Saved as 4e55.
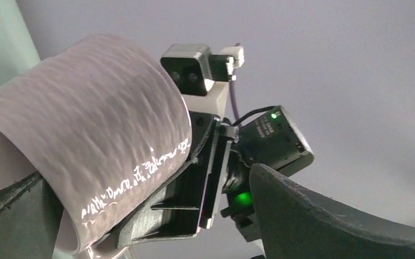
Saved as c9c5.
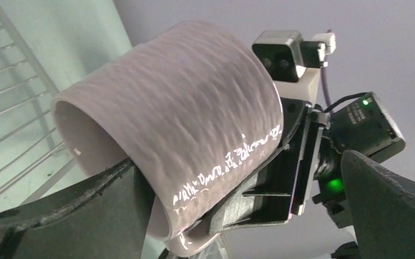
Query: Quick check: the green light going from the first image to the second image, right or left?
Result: Right.
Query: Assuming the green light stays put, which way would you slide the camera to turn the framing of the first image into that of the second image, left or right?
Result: Left.
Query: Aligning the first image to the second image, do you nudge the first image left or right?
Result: Right.
